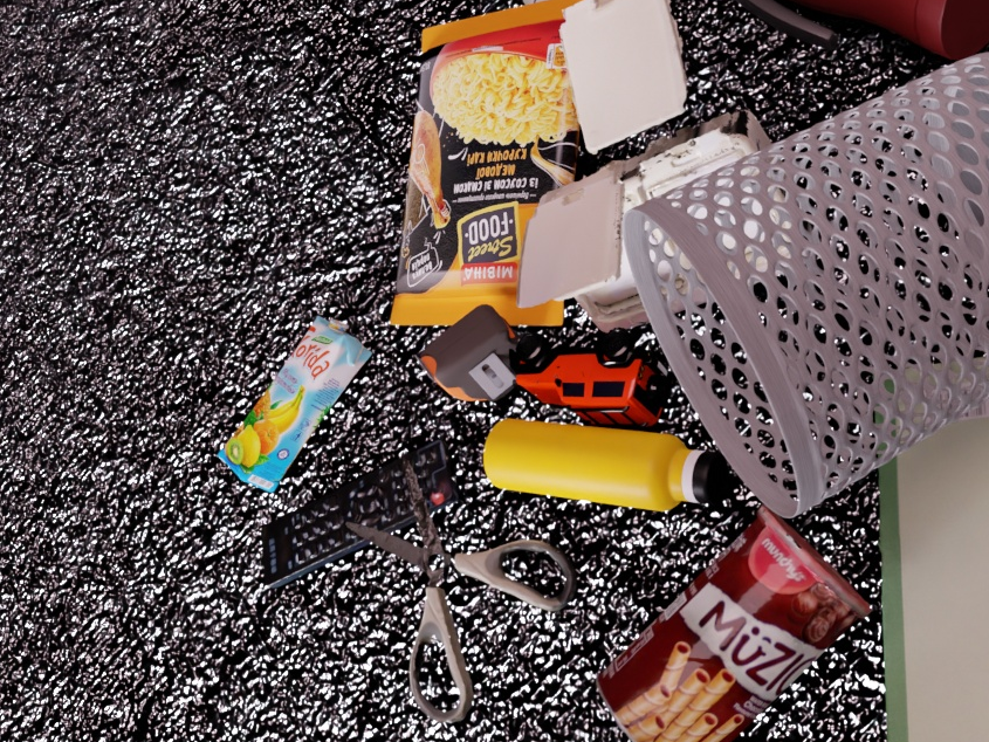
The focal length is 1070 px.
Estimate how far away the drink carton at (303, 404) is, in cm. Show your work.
Opposite edges: (345, 325), (237, 476)
Real size across the view ≈ 13.2 cm
Size in the image = √((345 - 237)² + (476 - 325)²) = 186 px
Distance from the camera = focal length · real size / size in the image = 1070 · 13.2 / 186 = 75.9 cm
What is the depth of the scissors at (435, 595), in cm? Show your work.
Opposite edges: (401, 459), (564, 605)
Real size across the view ≈ 13.1 cm
Size in the image = √((564 - 401)² + (605 - 459)²) = 219 px
Distance from the camera = focal length · real size / size in the image = 1070 · 13.1 / 219 = 64.0 cm
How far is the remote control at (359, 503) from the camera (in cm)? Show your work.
Opposite edges: (263, 560), (451, 469)
Real size across the view ≈ 13.7 cm
Size in the image = √((451 - 263)² + (560 - 469)²) = 209 px
Distance from the camera = focal length · real size / size in the image = 1070 · 13.7 / 209 = 70.1 cm
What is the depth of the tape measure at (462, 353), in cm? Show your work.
Opposite edges: (435, 383), (510, 328)
Real size across the view ≈ 5.9 cm
Size in the image = √((510 - 435)² + (383 - 328)²) = 93 px
Distance from the camera = focal length · real size / size in the image = 1070 · 5.9 / 93 = 67.9 cm
